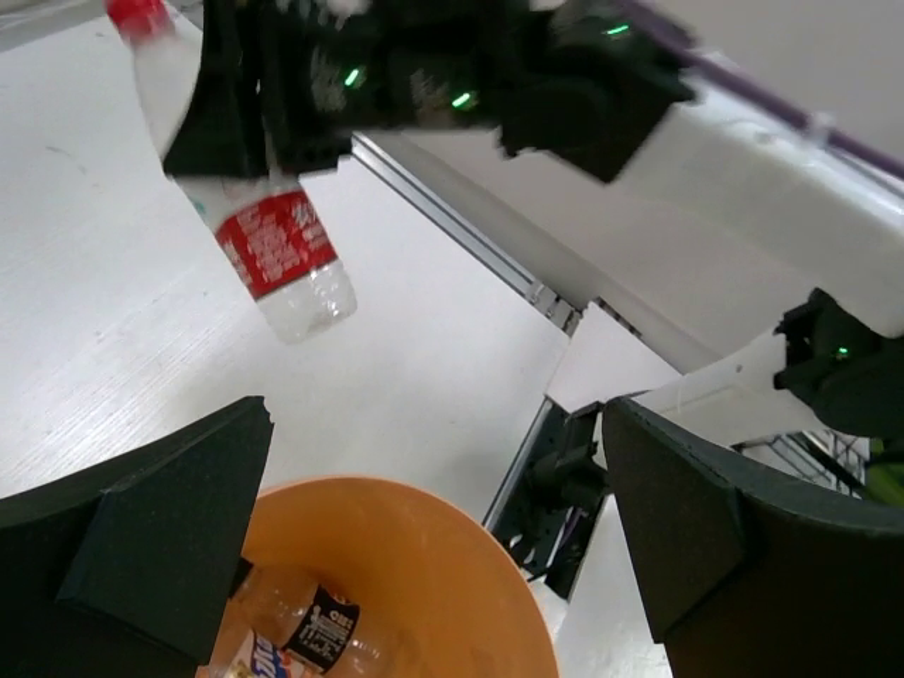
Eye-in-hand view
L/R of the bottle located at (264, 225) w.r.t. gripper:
left
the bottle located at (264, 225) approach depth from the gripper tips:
8 inches
